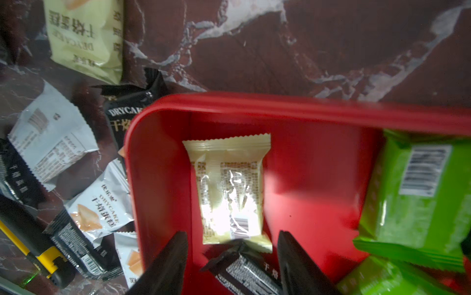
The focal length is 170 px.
Prompt: What's the tool-frame vertical offset between the gripper's line and the cream packet located at (228, 189)? [inches] Answer in JSON. Positive means up.
Response: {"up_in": 0.6}

Prompt: The gripper should point straight at the black packet located at (244, 271). How far must it move in each in-plane direction? [inches] Answer in JSON. Positive means right and up.
Response: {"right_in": 0.4, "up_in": -2.0}

Prompt: What is the lateral distance, with direction, from the gripper tips to the cream packet located at (228, 189)? [inches] Answer in JSON. Count right as positive.
Response: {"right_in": -0.1}

Prompt: Can you tell how far the black packet located at (244, 271) is from the camera? [inches] Answer in JSON.
Response: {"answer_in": 5.0}

Prompt: If we only count the gripper's forward direction, how far is the cream packet located at (228, 189) from the fingertips? [inches] Answer in JSON.
Response: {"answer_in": 0.9}

